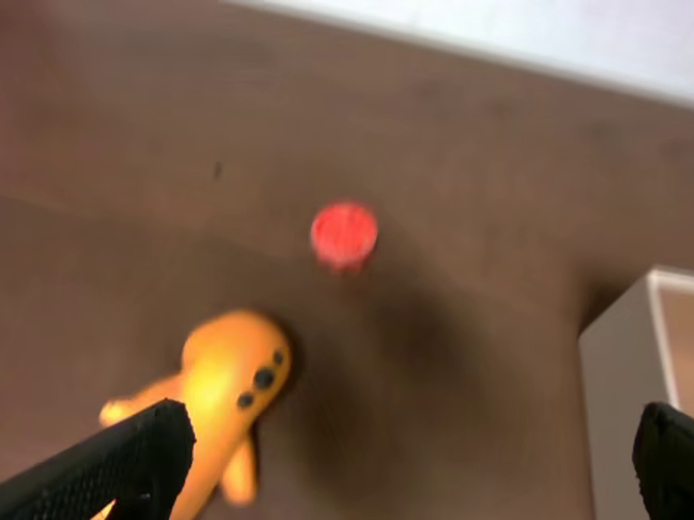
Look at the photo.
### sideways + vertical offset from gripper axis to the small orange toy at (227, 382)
left: 98 mm and down: 100 mm

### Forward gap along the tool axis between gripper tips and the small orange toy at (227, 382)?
130 mm

